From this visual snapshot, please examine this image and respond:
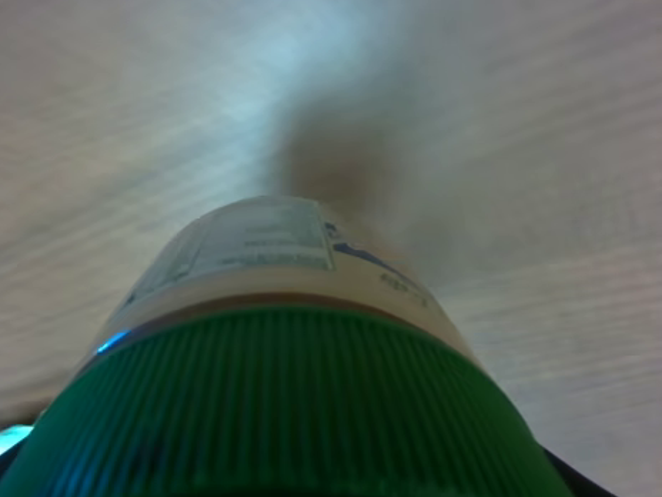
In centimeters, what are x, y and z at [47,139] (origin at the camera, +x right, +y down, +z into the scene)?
(-15.1, -5.8, 23.1)

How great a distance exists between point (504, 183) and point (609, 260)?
2.83 inches

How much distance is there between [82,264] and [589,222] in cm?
27.6

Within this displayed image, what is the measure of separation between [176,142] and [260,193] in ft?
0.168

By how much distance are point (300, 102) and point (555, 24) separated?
123 millimetres

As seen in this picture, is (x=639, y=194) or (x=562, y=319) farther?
(x=562, y=319)

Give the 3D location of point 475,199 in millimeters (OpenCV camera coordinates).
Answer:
(74, -25, 245)

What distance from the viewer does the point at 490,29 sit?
221mm

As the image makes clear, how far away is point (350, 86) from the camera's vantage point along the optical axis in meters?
0.228

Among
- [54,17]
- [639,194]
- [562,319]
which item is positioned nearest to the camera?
[54,17]

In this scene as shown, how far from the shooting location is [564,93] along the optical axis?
231mm

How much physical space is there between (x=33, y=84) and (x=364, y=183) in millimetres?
179

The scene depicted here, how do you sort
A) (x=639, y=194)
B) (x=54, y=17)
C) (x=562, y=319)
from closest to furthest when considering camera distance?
1. (x=54, y=17)
2. (x=639, y=194)
3. (x=562, y=319)

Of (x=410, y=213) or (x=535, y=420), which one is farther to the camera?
(x=535, y=420)

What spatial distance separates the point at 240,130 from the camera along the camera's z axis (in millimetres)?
233

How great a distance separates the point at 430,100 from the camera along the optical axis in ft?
0.756

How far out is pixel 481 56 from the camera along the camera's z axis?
22.5 cm

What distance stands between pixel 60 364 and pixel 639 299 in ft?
1.099

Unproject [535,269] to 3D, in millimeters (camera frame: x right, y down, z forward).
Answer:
(108, 11, 257)

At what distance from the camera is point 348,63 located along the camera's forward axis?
0.738 feet

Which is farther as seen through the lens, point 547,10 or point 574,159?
point 574,159

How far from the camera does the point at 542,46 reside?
22.5 centimetres

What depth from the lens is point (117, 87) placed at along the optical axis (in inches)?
8.85
